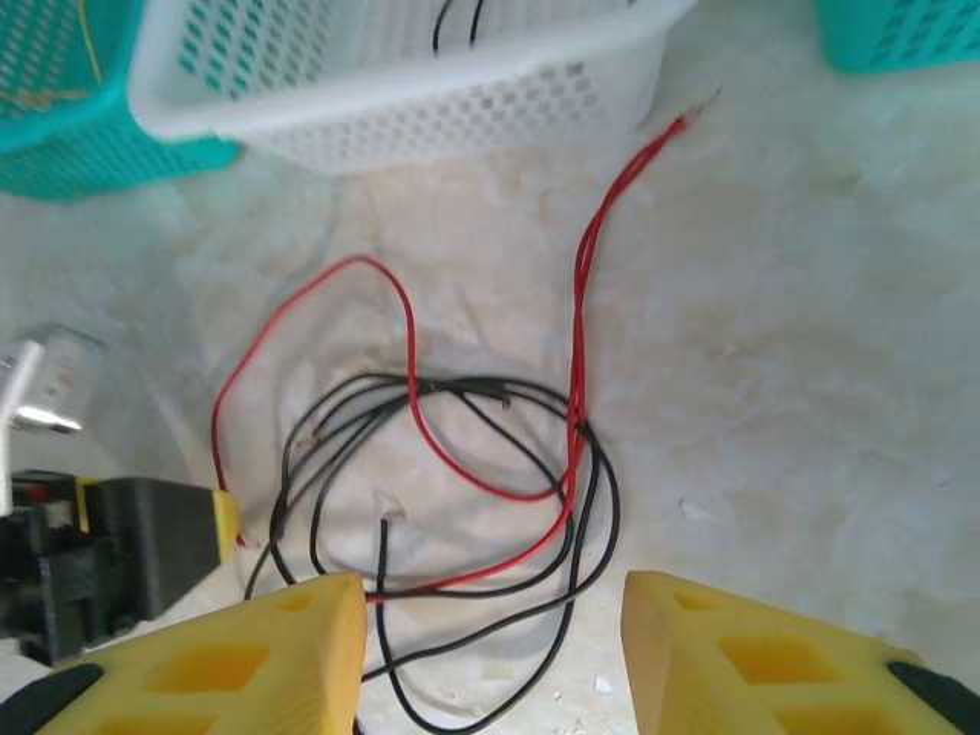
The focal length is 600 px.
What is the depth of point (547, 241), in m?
0.299
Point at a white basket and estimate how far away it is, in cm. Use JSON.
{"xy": [339, 84], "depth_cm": 22.9}
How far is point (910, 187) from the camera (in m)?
0.244
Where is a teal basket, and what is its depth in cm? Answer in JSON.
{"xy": [77, 146], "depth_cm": 34.0}
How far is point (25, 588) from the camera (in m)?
0.221
